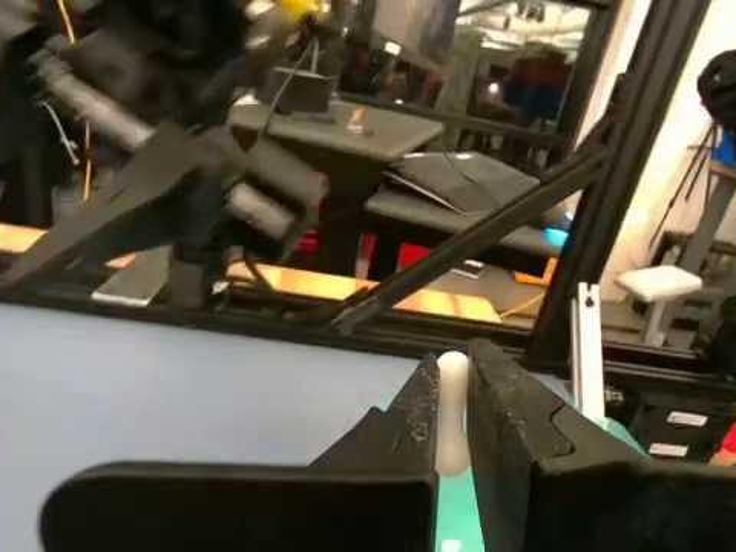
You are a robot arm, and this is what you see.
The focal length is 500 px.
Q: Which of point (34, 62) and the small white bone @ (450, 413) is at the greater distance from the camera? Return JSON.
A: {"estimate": "point (34, 62)"}
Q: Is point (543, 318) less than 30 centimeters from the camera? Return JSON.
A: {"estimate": false}
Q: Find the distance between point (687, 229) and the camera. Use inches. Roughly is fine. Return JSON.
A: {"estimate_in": 114}
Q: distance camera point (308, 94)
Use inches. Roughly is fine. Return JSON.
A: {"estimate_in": 34}
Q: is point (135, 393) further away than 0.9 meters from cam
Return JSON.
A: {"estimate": false}
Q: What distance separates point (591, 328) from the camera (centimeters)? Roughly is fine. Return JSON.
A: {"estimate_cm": 45}
